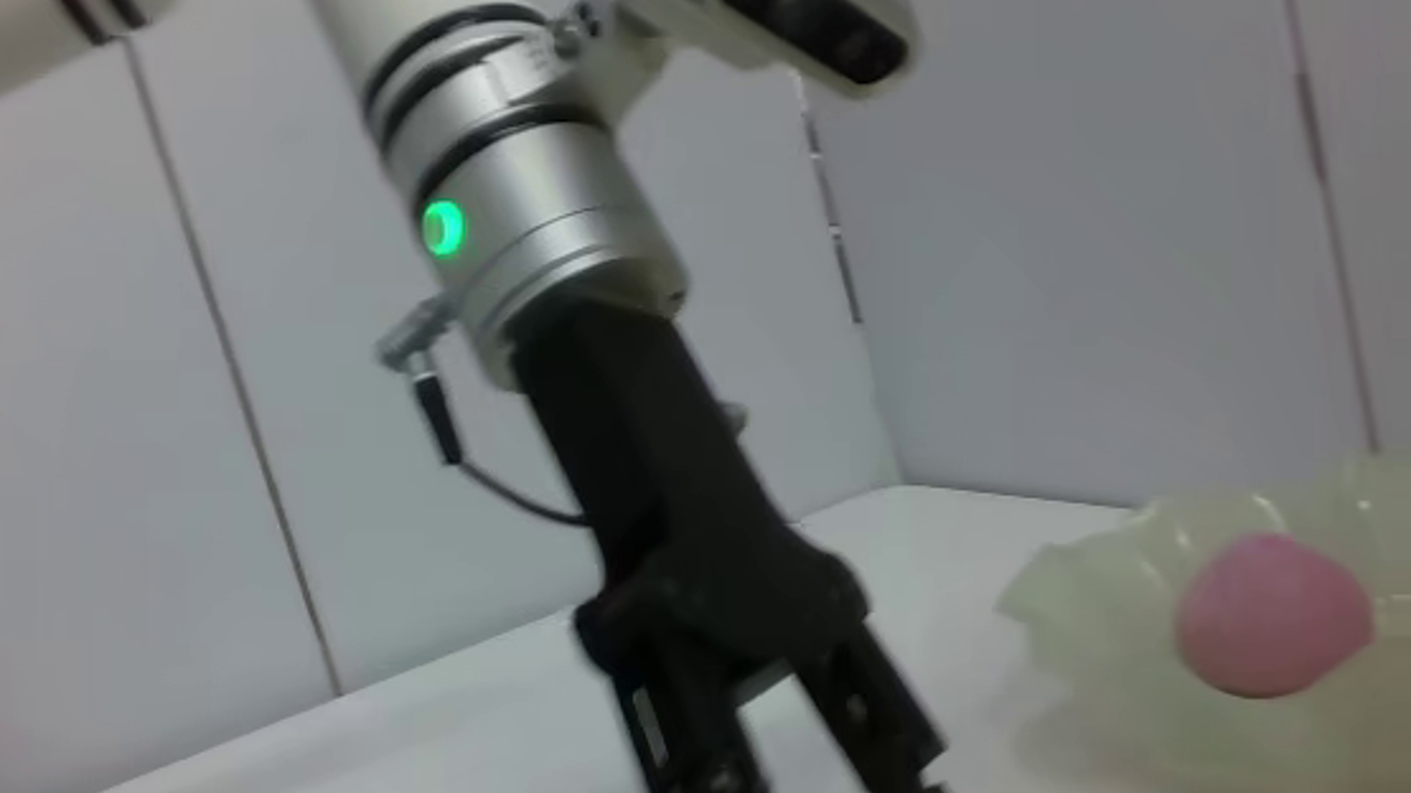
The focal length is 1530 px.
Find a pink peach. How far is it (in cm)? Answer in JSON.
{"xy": [1272, 608], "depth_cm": 55.1}
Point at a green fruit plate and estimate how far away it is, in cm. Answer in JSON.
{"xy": [1158, 646], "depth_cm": 59.3}
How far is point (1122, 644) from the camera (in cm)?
59.6
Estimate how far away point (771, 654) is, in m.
0.38
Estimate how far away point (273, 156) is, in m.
0.90
